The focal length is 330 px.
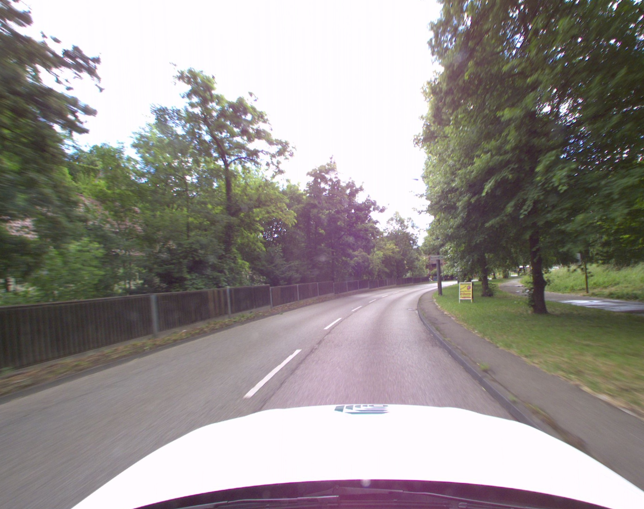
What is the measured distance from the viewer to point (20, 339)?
5636mm

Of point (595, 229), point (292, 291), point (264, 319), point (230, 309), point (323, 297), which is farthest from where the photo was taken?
point (323, 297)

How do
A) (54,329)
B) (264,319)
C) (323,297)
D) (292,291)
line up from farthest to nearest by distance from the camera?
(323,297) > (292,291) > (264,319) > (54,329)

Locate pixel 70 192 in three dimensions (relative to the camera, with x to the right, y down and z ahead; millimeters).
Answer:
(-5593, -1332, 8215)

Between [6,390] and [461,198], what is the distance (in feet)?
33.8

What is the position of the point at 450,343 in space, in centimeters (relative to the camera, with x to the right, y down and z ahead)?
(288, 197, 696)

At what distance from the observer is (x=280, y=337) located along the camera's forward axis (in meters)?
9.16

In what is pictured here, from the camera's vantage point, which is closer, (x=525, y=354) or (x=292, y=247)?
(x=525, y=354)

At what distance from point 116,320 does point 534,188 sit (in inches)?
407

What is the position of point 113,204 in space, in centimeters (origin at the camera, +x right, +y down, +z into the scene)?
(-1080, -253, 1881)

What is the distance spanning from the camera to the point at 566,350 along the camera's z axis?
196 inches

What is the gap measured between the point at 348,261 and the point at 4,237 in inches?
1143

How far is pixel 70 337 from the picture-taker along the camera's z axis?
646 centimetres

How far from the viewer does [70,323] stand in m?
6.50

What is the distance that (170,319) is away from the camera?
932 cm

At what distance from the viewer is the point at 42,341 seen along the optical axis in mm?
5969

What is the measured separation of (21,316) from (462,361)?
7.32 m

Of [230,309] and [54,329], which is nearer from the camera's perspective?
[54,329]

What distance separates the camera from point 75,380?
5.73m

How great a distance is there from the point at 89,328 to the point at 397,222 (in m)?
50.6

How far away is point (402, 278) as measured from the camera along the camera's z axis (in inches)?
2060

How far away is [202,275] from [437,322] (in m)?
8.91

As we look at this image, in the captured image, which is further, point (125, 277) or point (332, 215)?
point (332, 215)
